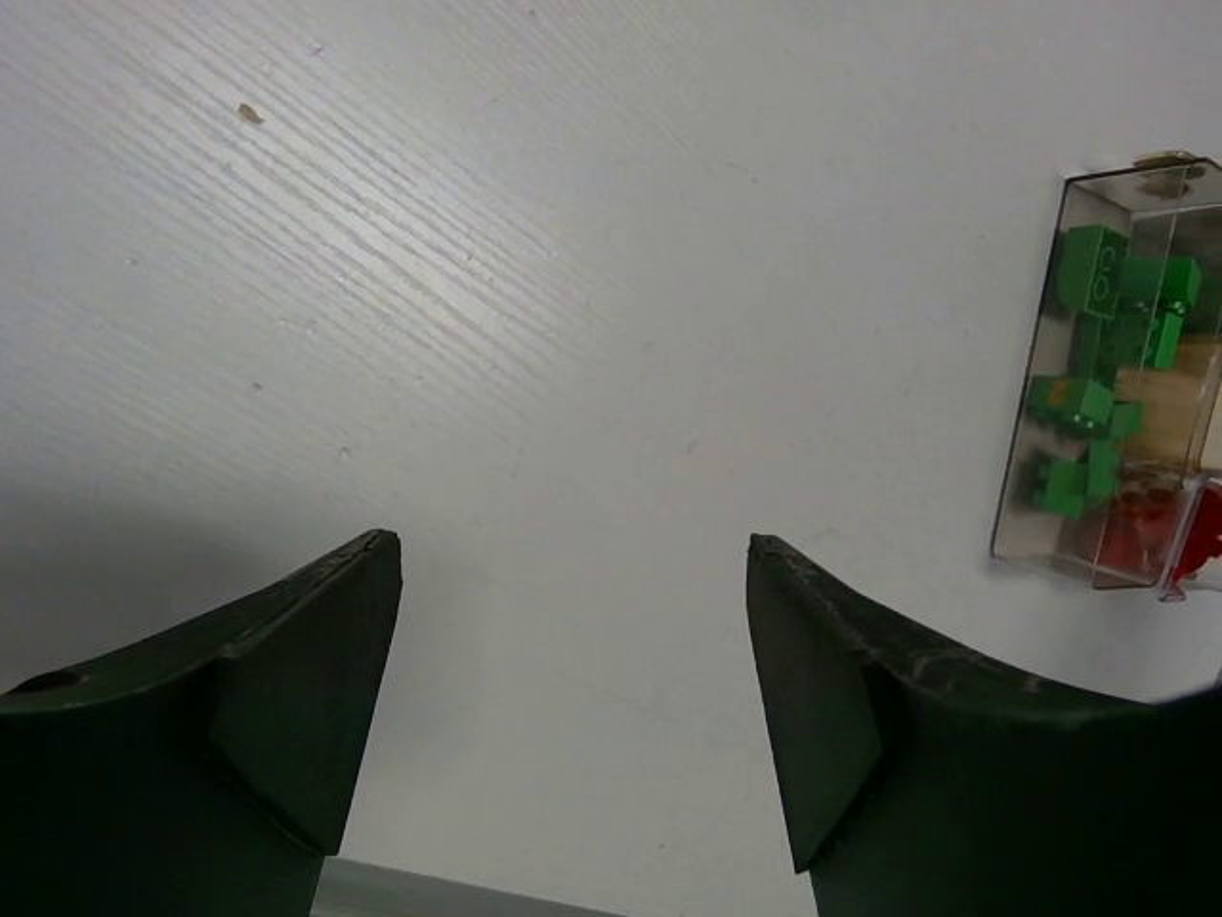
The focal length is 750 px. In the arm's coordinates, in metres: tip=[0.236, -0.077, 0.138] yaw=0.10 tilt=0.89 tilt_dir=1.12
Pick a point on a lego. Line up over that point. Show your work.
Lego: pixel (1093, 253)
Where the gripper would land: (379, 464)
Offset right in the image ≈ 0.384 m
Offset up in the image ≈ 0.090 m
Image right, in the arm's axes = (cos(yaw), sin(yaw)) = (cos(0.10), sin(0.10)) = (0.995, 0.100)
Image up, in the arm's axes = (-sin(yaw), cos(yaw)) = (-0.100, 0.995)
Move = offset right × image right + offset up × image up = 0.384 × (0.995, 0.100) + 0.090 × (-0.100, 0.995) = (0.373, 0.128) m
New position = tip + move = (0.236, -0.077) + (0.373, 0.128) = (0.609, 0.051) m
Length of the move = √(0.373² + 0.128²) = 0.394 m
Lined up to begin with (within 0.02 m)? 0.394 ≥ 0.02, so no
